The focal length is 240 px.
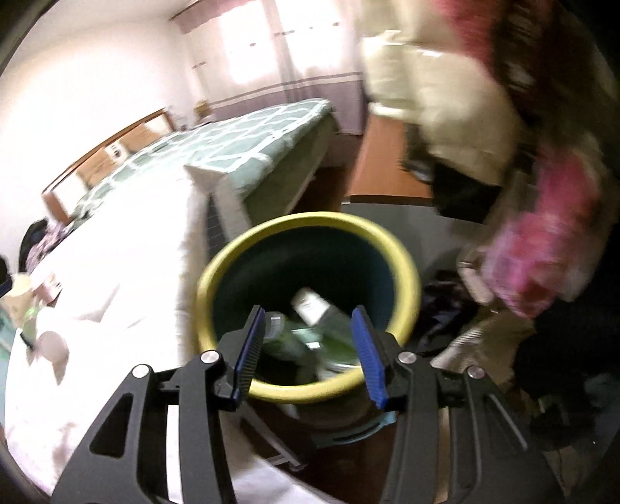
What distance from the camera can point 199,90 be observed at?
2667 mm

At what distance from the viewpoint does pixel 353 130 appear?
2.537 meters

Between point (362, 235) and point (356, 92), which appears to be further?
point (356, 92)

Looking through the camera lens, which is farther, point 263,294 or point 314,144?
point 314,144

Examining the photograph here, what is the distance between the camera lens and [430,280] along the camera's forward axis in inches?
25.87

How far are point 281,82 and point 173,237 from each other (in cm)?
301.1

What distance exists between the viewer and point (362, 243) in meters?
0.291

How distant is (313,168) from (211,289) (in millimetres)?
1430

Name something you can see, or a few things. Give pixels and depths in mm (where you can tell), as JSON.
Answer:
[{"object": "bin", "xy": [310, 219], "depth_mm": 317}, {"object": "pale tea box", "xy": [310, 304], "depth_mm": 337}, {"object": "floor", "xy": [352, 462]}]

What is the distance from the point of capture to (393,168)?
64.6 cm

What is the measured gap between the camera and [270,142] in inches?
41.95

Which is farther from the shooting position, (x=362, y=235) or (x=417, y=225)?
(x=417, y=225)

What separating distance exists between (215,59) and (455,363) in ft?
12.522

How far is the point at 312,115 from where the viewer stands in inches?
57.74

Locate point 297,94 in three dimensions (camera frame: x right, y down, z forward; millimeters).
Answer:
(-117, -1973, 2469)

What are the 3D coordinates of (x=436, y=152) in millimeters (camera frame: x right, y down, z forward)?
(133, -104, 202)

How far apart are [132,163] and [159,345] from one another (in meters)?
2.485

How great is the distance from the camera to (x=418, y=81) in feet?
0.546
